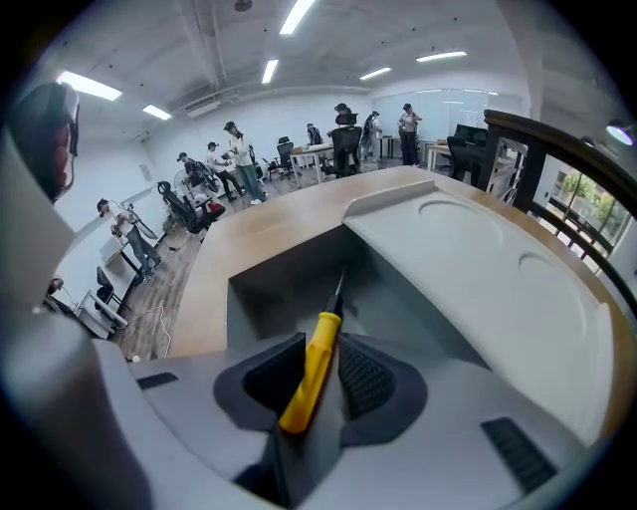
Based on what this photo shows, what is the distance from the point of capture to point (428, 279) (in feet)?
0.25

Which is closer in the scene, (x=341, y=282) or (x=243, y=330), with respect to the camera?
(x=243, y=330)

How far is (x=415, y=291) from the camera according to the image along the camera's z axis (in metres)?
0.09

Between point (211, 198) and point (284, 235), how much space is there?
194.1 cm

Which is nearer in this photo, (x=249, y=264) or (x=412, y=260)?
(x=412, y=260)

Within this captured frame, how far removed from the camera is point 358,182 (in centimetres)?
43.7

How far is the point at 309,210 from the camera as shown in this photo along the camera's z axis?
0.34 m

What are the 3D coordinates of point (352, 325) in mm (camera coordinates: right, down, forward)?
(30, 61, 131)

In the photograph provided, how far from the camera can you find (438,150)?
135.1 cm

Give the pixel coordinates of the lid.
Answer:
(478, 268)

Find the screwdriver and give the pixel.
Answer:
(310,367)

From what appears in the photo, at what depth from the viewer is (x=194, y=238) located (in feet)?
7.79

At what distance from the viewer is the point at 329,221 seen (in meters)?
0.28

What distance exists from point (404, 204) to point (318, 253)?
0.334 ft

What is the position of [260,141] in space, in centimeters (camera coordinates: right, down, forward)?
(-182.3, -357.7, 369.4)

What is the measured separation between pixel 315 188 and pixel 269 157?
495.4 cm

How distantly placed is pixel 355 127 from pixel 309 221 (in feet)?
7.33

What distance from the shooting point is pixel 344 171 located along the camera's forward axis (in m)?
2.04

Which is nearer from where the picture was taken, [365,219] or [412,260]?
[412,260]
